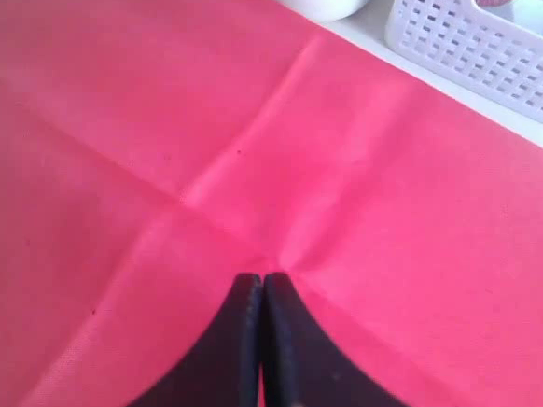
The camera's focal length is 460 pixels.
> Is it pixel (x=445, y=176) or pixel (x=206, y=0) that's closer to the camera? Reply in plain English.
From the camera's viewpoint, the closer of pixel (x=445, y=176) and pixel (x=206, y=0) is pixel (x=445, y=176).
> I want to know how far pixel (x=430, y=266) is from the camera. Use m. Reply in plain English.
Looking through the camera, pixel (x=430, y=266) is about 0.223 metres away.
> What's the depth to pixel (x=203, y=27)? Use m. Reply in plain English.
The estimated depth of pixel (x=203, y=27) from the camera is 0.281 metres.
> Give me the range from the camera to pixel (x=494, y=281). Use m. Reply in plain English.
The z-distance from the camera to pixel (x=494, y=281) is 0.223 metres.
